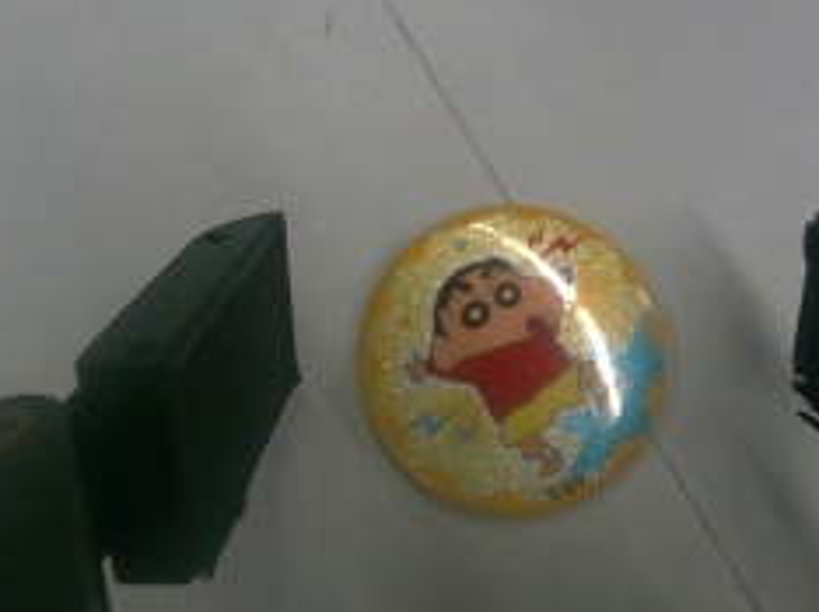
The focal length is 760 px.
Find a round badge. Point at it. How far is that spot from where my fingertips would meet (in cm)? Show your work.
Where the fingertips would meet: at (538, 263), depth ≈ 11.2 cm
Round badge: at (512, 340), depth ≈ 10.9 cm
Ahead = object depth − fingertip depth = 10.9 − 11.2 = -0.3 cm
Right of the fingertips ≈ -0.4 cm
Down from the fingertips ≈ 1.1 cm
Distance = √(ahead² + right² + down²) = √((-0.3)² + (-0.4)² + 1.1²) = 1.2 cm
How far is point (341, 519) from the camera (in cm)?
10.9
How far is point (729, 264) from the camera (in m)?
0.118
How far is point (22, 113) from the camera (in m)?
0.128
